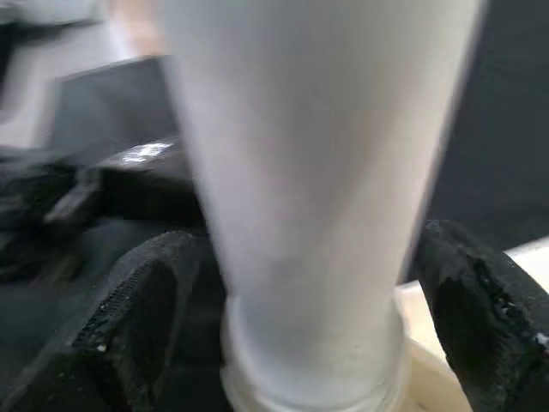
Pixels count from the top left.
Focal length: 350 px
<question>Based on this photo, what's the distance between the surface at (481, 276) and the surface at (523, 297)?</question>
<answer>8 millimeters</answer>
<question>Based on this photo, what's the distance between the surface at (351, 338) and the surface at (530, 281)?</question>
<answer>36 millimeters</answer>
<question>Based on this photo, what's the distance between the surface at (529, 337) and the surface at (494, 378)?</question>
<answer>13 millimeters</answer>
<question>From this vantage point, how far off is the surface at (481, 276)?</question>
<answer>69 millimeters</answer>
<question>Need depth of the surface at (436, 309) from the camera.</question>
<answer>82 millimeters</answer>
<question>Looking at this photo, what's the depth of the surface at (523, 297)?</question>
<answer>62 millimeters</answer>
